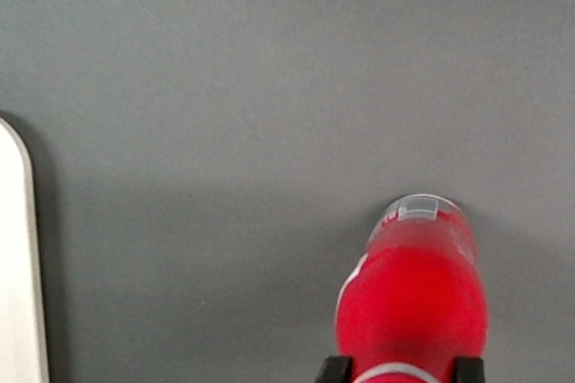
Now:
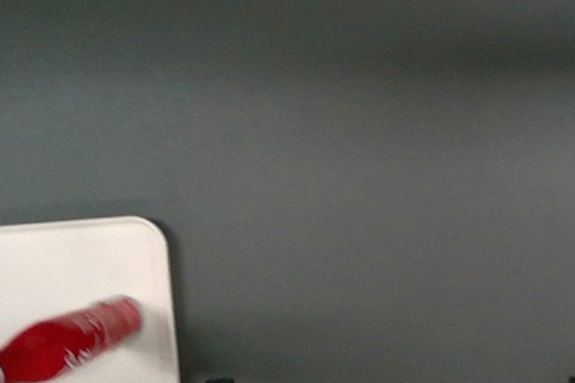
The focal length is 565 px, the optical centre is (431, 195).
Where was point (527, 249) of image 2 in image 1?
out of view
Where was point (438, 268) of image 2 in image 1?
[545, 237]
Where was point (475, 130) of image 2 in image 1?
out of view
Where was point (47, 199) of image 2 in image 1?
out of view
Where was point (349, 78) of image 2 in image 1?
out of view
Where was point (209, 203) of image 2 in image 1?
[93, 58]
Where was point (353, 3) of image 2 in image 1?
out of view
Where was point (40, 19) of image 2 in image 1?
out of view
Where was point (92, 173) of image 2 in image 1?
out of view
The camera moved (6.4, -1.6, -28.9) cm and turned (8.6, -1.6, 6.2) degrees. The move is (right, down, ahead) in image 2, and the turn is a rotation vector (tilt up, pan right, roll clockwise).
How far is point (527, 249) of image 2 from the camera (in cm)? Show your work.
Same point in image 1: out of view, so can't triangulate
Depth: about 57.1 cm
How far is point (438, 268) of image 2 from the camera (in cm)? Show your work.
Same point in image 1: (545, 237)
Lens distortion: small
With the camera's turn undone = (545, 237) rotated by (-8.6, 1.6, -6.2) degrees = (573, 310)
Shift in x = 573 - 438 = 135 px
Pixels from centre = 573 - 431 = 142 px
Depth = (focal length * move right - pixels from centre * move ahead) / shift = (565 * 6.4 - 142 * (-28.9)) / 135 = (3616 - (-4103.8)) / 135 = 7719.8 / 135 = 57.2 cm
